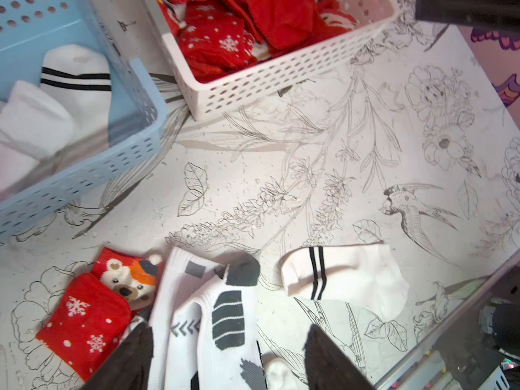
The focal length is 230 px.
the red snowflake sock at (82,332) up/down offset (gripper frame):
down by 4.7 inches
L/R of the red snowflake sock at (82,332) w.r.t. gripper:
left
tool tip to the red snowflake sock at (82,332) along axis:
3.5 inches
